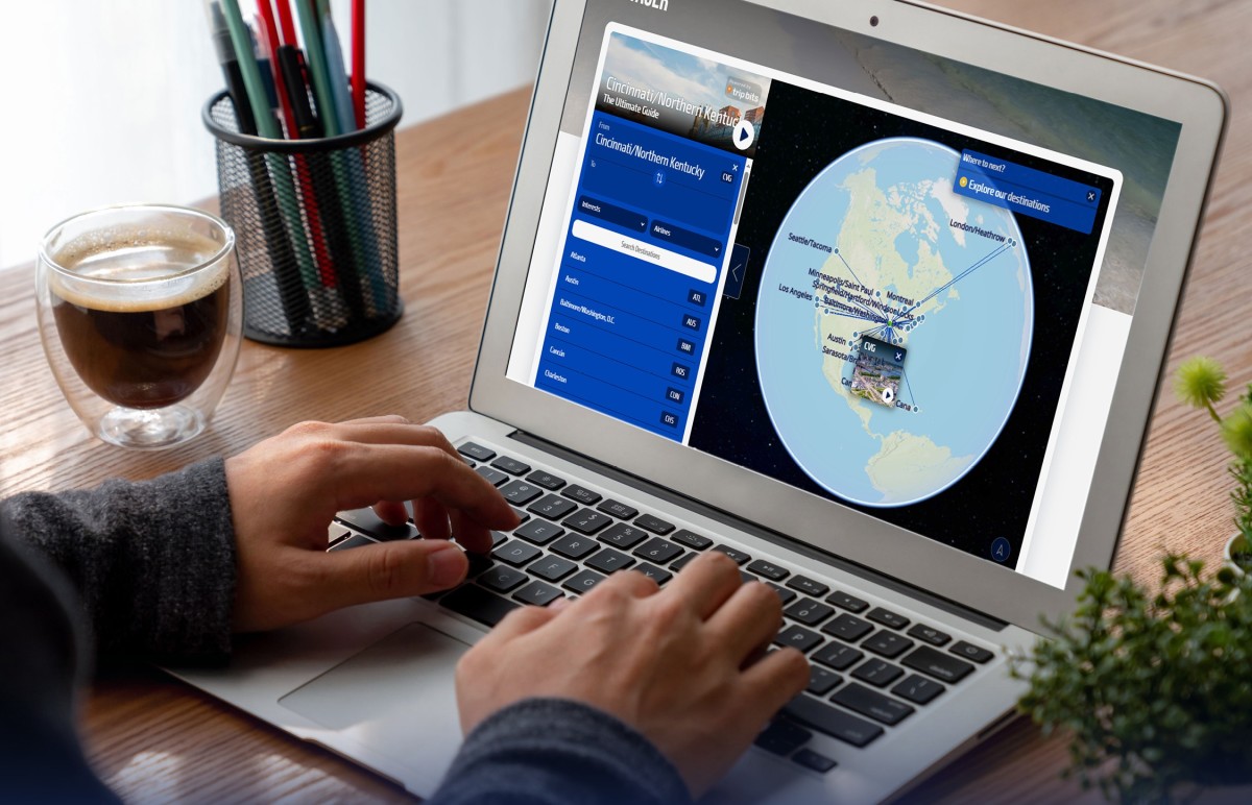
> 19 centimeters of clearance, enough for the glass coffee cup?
yes
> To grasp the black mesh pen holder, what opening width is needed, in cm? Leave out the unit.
9.8
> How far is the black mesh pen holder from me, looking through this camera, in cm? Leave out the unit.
94.0
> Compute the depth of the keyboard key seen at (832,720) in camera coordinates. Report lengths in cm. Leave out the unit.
70.7
